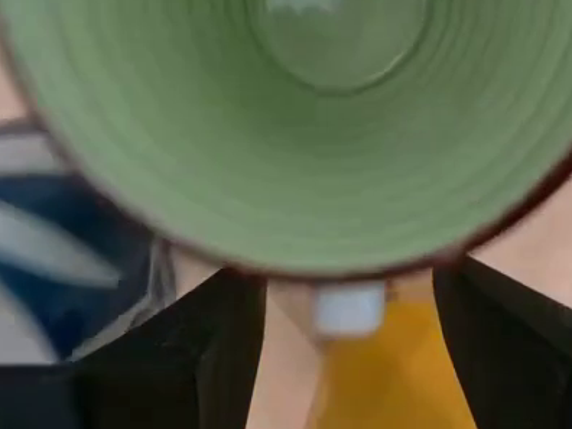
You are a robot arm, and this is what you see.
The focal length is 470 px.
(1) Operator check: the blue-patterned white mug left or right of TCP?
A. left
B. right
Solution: A
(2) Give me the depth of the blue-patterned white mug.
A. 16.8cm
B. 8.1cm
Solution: B
